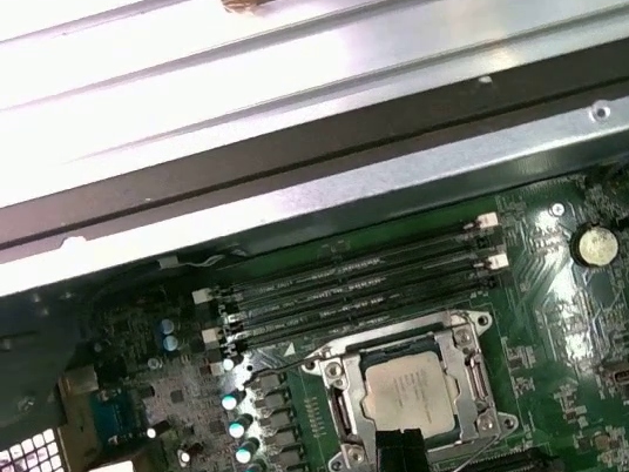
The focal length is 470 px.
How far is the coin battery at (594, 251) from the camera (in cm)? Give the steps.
Real size ≈ 2.2 cm
Endpoints: (594, 224), (594, 267)
Apparent size = 267 − 224 = 43 px
Distance = focal length × real size / apparent size = 470 × 2.2 / 43 = 24.0 cm
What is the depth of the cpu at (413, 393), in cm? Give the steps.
Real size ≈ 4.6 cm
Endpoints: (366, 390), (456, 396)
Apparent size = √((456 − 366)² + (396 − 390)²) = 90 px
Distance = focal length × real size / apparent size = 470 × 4.6 / 90 = 24.0 cm
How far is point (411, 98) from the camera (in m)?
0.10
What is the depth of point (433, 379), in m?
0.24
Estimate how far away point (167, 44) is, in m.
0.27
